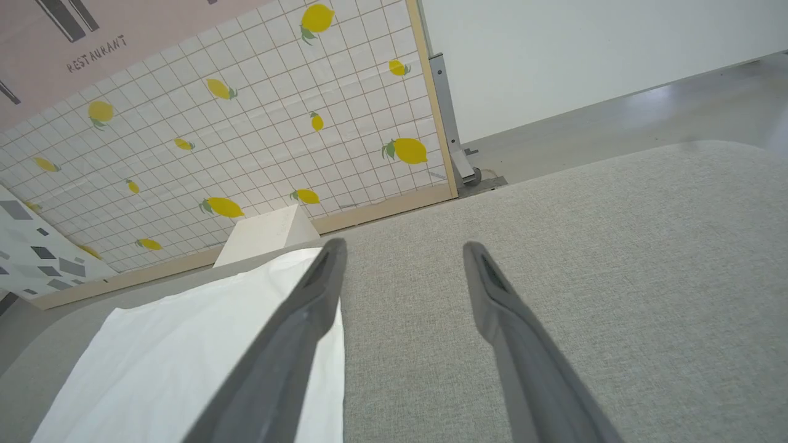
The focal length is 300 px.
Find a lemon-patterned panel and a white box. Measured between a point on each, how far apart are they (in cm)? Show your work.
Lemon-patterned panel: pixel (277, 122), depth ≈ 77.5 cm
White box: pixel (265, 237), depth ≈ 85.6 cm
Offset across the image ≈ 30.5 cm
Depth offset = 85.6 − 77.5 = 8.1 cm
Total distance = √(offset across the image² + depth offset²) = √(30.5² + 8.1²) = 31.6 cm
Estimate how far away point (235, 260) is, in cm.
81.7
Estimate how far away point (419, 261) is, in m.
0.309
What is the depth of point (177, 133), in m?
0.780
